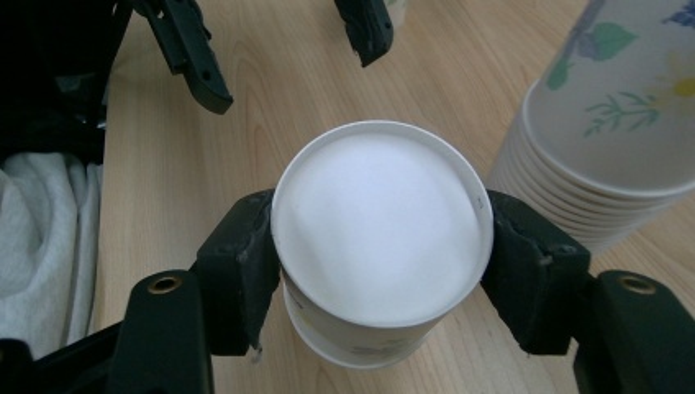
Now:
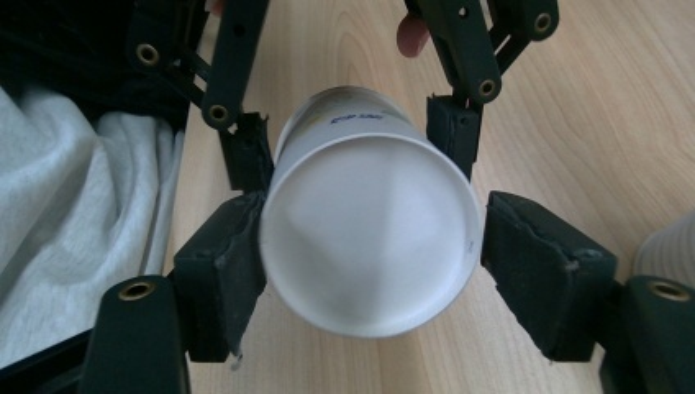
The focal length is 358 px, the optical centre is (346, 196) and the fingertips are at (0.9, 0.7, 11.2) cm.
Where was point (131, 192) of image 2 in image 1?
[51, 218]
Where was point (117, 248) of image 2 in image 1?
[46, 262]
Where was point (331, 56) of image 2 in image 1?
[231, 80]
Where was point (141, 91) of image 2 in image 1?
[44, 129]
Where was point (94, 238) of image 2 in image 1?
[20, 261]
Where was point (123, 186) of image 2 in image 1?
[41, 216]
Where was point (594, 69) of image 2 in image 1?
[440, 69]
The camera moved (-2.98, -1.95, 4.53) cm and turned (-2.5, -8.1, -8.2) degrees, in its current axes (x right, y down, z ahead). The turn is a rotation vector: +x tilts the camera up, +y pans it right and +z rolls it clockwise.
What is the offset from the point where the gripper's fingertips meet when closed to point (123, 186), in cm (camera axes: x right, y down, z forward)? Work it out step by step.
Match in image 1: (41, 216)
Lens distortion: small
With the camera's turn undone = (41, 216) rotated by (2.5, 8.1, 8.2) degrees = (120, 163)
Disparity in y = 163 − 186 = -23 px
Pixels from centre = 163 − 196 = -33 px
Depth = (focal length × move down − pixels from centre × move ahead) ÷ disparity = (358 × (-1.95) − (-33) × 4.53) ÷ (-23) = (-698.1 − (-149.49)) ÷ (-23) = -548.61 ÷ (-23) = 23.9 cm
Right of the camera ≈ -15.1 cm
Down from the camera ≈ -0.7 cm
From the fingertips = (right, down, depth) − fingertips = (-15.1, -0.7, 23.9) − (0.9, 0.7, 11.2) = (-16.0, -1.4, 12.7) cm
Would the fingertips close on that exact spot? no
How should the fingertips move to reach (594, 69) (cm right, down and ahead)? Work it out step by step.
Match in image 1: (440, 69)
Lens distortion: small
With the camera's turn undone = (440, 69) rotated by (2.5, 8.1, 8.2) degrees = (518, 63)
Disparity in x = 518 − 594 = -76 px
Pixels from centre = 518 − 346 = 172 px
Depth = (focal length × move right − pixels from centre × move ahead) ÷ disparity = (358 × (-2.98) − 172 × 4.53) ÷ (-76) = (-1066.84 − 779.16) ÷ (-76) = -1846 ÷ (-76) = 24.3 cm
Right of the camera ≈ 17.0 cm
Down from the camera ≈ -8.7 cm
From the fingertips = (right, down, depth) − fingertips = (17.0, -8.7, 24.3) − (0.9, 0.7, 11.2) = (16.1, -9.4, 13.1) cm
Would the fingertips close on that exact spot? no
